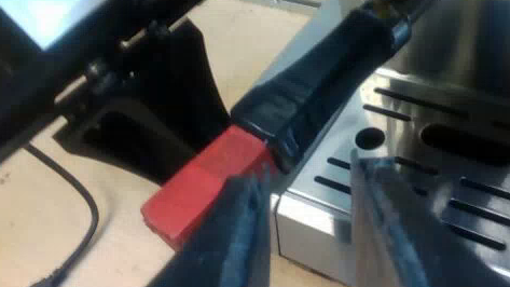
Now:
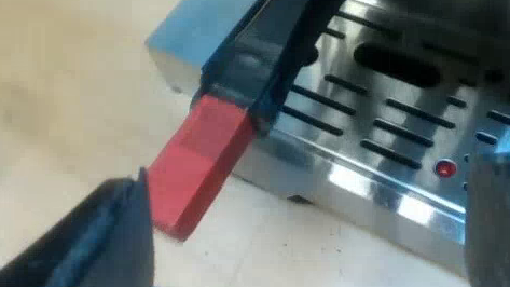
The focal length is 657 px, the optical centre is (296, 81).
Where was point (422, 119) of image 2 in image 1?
[499, 197]
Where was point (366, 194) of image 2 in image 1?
hidden
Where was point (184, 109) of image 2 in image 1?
hidden
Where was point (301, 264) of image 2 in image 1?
out of view
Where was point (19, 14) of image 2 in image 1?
hidden
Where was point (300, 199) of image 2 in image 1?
out of view
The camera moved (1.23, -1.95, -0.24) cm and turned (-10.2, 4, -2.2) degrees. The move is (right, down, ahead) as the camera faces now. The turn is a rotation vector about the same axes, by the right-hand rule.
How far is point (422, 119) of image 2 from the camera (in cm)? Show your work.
Match in image 1: (499, 197)
Lens distortion: small
With the camera's turn undone = (499, 197) rotated by (10.2, -4, 2.2) degrees = (445, 84)
Shift in y = 84 − 119 = -35 px
Pixels from centre = 84 − 81 = 3 px
Depth = (focal length × move down − pixels from centre × move ahead) / shift = (657 × (-1.95) − 3 × (-0.24)) / (-35) = (-1281.15 − (-0.72)) / (-35) = -1280.43 / (-35) = 36.6 cm
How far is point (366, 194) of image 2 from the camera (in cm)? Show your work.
Match in image 1: hidden, so can't triangulate
Estimated depth ≈ 35.4 cm
